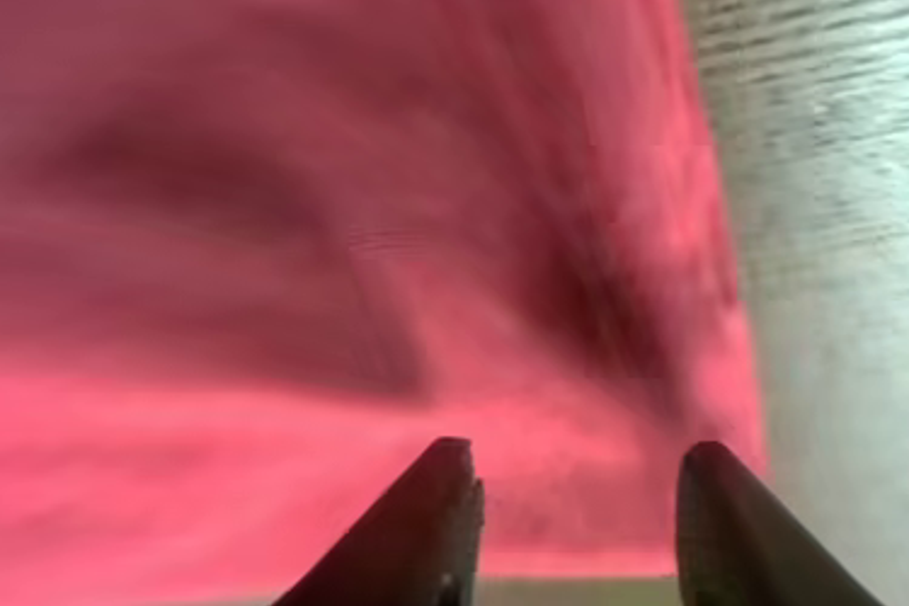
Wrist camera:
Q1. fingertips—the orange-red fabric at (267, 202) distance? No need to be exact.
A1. ~48mm

